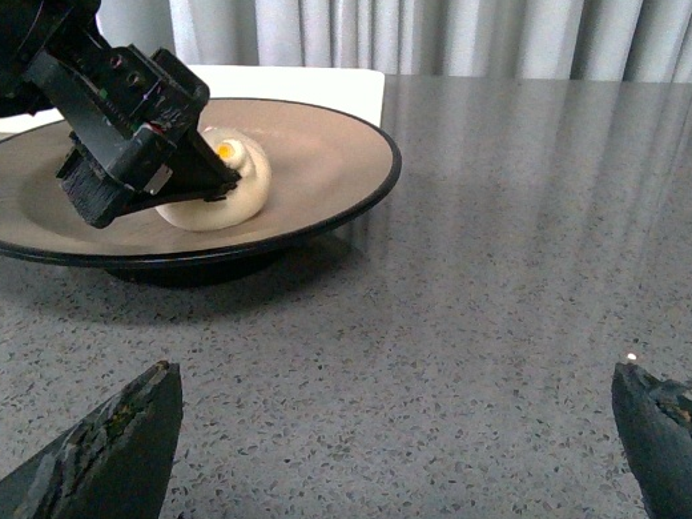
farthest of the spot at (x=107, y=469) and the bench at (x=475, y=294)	bench at (x=475, y=294)
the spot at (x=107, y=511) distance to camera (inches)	3.0
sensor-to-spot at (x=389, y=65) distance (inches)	27.1
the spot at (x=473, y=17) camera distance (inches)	25.6
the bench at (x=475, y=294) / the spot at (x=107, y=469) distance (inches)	8.1
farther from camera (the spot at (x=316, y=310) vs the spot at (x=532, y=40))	spot at (x=532, y=40)
